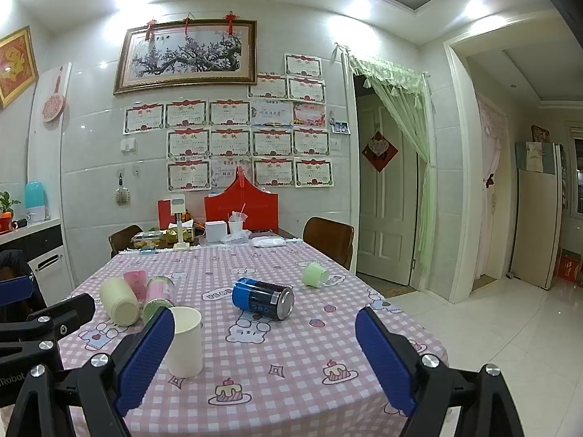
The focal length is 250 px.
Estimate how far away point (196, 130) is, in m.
1.430
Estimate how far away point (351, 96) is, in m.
1.577
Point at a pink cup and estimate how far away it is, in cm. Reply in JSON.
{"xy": [135, 278], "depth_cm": 53.0}
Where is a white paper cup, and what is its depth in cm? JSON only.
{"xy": [183, 358], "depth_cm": 29.2}
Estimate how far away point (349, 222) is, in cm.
177.3
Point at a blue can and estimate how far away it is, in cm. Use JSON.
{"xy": [270, 299], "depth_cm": 45.4}
